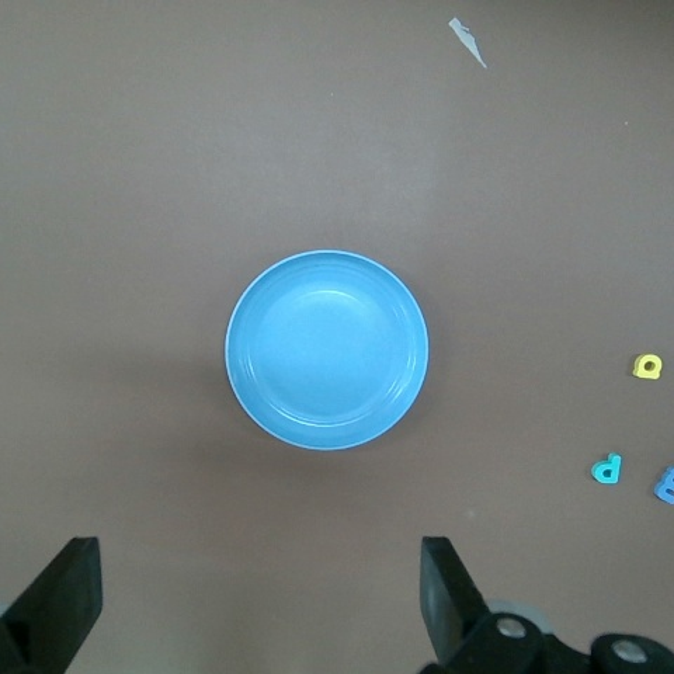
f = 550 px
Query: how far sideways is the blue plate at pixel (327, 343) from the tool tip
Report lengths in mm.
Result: Right: 41 mm.
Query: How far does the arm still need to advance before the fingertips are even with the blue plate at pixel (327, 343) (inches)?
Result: 15.2 in.
